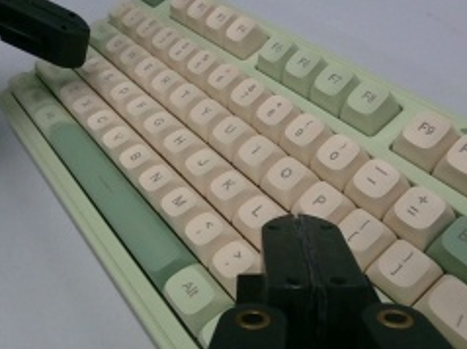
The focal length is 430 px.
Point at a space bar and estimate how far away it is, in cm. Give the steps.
Location: (155, 246)
Opposite edges: (102, 213), (132, 188)
Span in the image = √((132 - 102)² + (213 - 188)²) = 39 px
Real span ≈ 1.6 cm
Depth = focal length × real span / span in the image = 430 × 1.6 / 39 = 17.6 cm
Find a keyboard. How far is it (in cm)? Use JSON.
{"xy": [215, 129], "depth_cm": 18.6}
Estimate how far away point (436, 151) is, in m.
0.150
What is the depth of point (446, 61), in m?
0.223
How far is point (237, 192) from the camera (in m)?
0.164
